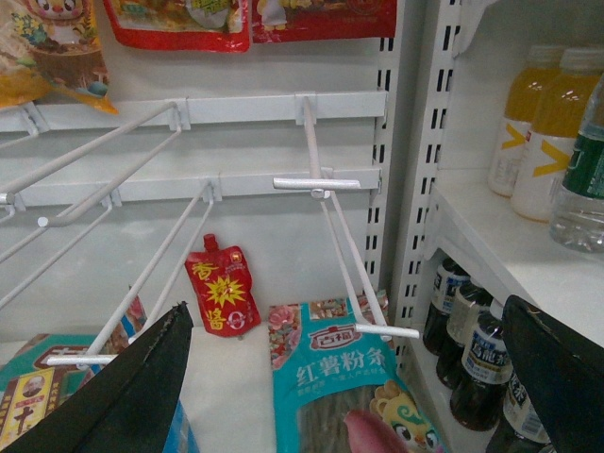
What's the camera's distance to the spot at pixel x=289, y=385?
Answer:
50.9 cm
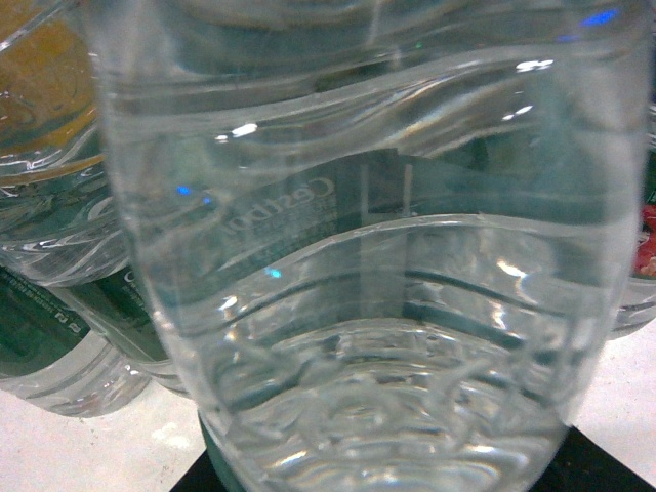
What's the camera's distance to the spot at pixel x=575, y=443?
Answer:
6.9 cm
